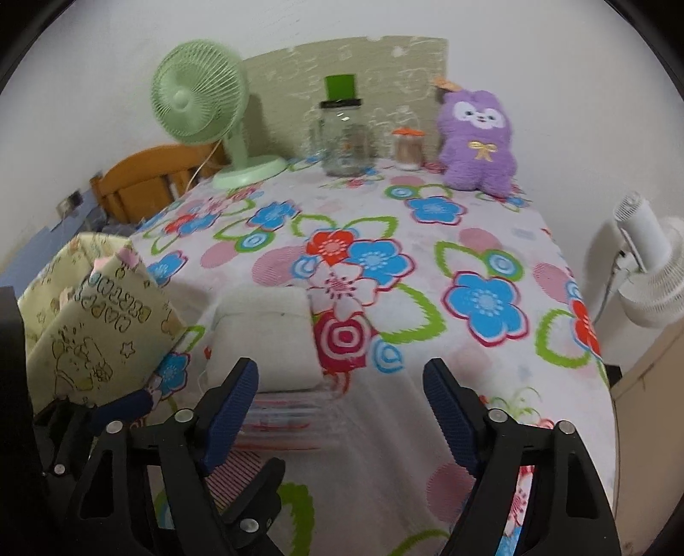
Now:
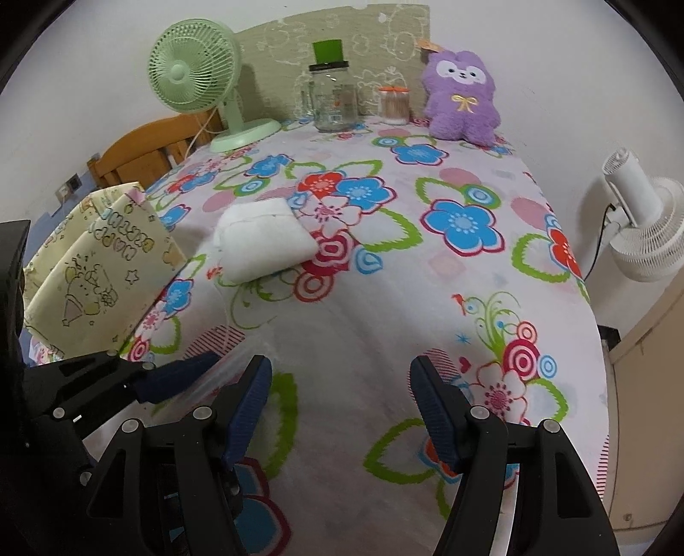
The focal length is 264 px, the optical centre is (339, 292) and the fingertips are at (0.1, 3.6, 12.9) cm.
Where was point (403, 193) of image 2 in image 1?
[422, 263]
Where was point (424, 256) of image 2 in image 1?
[448, 349]
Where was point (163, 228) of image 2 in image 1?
[159, 291]
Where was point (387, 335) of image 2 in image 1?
[407, 445]
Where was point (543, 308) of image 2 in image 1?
[564, 401]
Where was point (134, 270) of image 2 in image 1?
[129, 343]
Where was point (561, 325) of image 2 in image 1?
[580, 416]
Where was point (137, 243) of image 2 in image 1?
[132, 312]
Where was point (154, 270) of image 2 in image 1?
[152, 341]
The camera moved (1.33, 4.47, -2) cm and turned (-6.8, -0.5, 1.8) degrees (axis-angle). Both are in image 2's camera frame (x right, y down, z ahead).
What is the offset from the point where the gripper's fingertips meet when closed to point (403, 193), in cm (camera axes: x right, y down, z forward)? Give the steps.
Match in image 1: (422, 263)
Lens distortion: too large to triangulate
Depth by eye ≈ 25.7 cm
Right of the camera ≈ 6.7 cm
Down from the camera ≈ -10.3 cm
From the fingertips = (right, down, depth) − fingertips = (6.7, -10.3, 25.7) − (0.1, 3.6, 12.9) = (6.6, -13.9, 12.8) cm
Between the fingers? no
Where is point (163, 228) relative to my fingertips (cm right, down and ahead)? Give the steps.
Match in image 1: (159, 291)
Lens distortion: too large to triangulate
Depth by eye ≈ 19.0 cm
Right of the camera ≈ -15.6 cm
Down from the camera ≈ -5.7 cm
From the fingertips = (right, down, depth) − fingertips = (-15.6, -5.7, 19.0) − (0.1, 3.6, 12.9) = (-15.7, -9.3, 6.1) cm
Between the fingers? no
